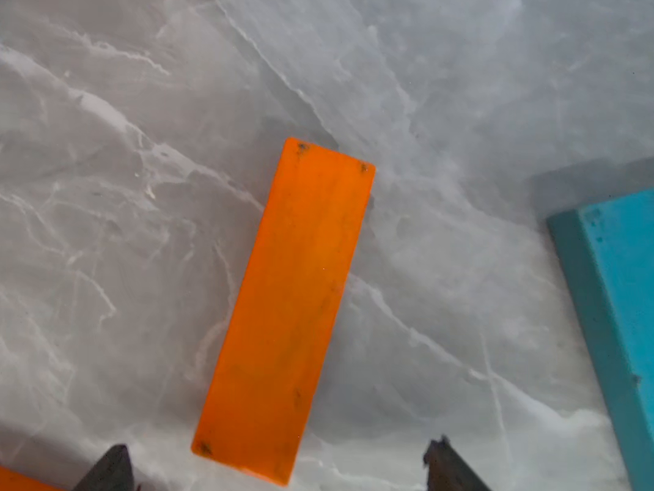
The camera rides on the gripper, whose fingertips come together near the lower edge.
### What's the approach distance from the fingertips to the orange block at (258, 401)?
21 millimeters.

### I need to line up with the orange block at (258, 401). How far sideways?
7 millimeters to the left.

